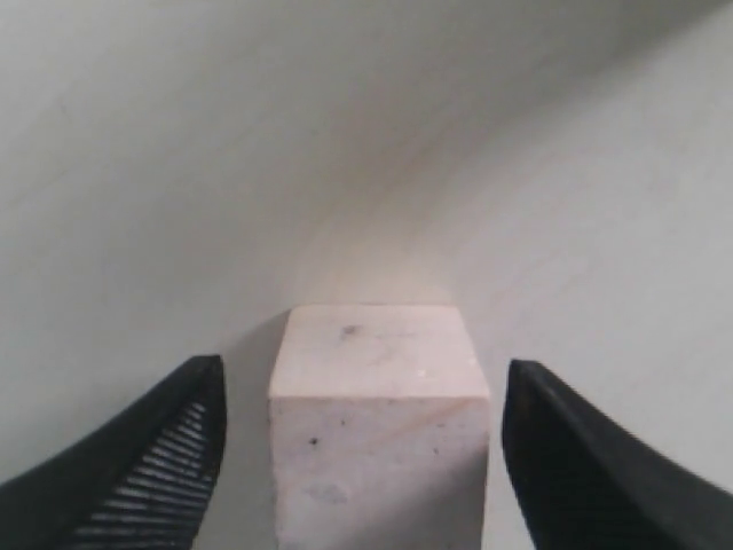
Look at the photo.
**What is the depth value of the surface at (431,37)?**
around 11.9 centimetres

**How far away does the surface at (362,49) sit from the point where this was shot?**
around 12.0 centimetres

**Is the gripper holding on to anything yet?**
No, the pale pinkish block sits between the two dark fingers with a gap on each side.

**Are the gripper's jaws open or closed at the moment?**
Open

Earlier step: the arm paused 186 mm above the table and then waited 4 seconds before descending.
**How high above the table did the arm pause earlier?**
It paused 186 mm above the table.

**The small cube @ (379,440) — depth?**
around 10.3 centimetres

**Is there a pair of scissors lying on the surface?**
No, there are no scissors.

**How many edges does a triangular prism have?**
Nine edges

